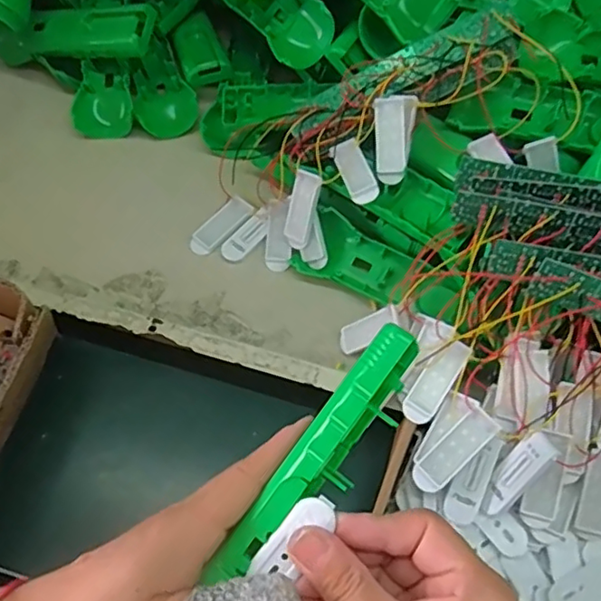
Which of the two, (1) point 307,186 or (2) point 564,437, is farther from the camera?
(1) point 307,186

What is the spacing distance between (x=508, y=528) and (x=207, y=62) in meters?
0.407

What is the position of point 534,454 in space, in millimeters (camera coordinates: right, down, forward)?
(131, 86, 337)

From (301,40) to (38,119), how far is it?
23.1 centimetres

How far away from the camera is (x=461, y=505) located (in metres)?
0.352

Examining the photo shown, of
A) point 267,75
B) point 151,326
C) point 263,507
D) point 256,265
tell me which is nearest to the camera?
point 263,507

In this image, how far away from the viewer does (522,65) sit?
396 mm

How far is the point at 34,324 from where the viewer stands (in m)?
0.370

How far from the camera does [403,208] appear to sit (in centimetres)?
42.0

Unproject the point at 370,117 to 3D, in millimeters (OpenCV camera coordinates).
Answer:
(48, -126, 415)

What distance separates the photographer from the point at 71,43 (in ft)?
1.590

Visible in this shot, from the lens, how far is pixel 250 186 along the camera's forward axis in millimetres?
474

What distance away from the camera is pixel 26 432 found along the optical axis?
1.366 feet

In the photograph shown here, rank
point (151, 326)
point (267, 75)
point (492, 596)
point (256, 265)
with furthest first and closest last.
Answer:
point (267, 75), point (256, 265), point (151, 326), point (492, 596)

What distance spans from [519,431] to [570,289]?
0.088 metres

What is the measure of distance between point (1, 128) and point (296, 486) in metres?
0.407

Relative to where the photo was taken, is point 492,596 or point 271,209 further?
point 271,209

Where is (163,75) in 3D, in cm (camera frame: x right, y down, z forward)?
(-11.8, -19.4, 51.8)

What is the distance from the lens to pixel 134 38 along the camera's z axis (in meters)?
0.457

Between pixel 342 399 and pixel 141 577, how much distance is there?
0.106 metres

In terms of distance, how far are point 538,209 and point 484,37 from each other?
131mm

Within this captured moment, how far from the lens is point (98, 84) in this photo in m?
0.499
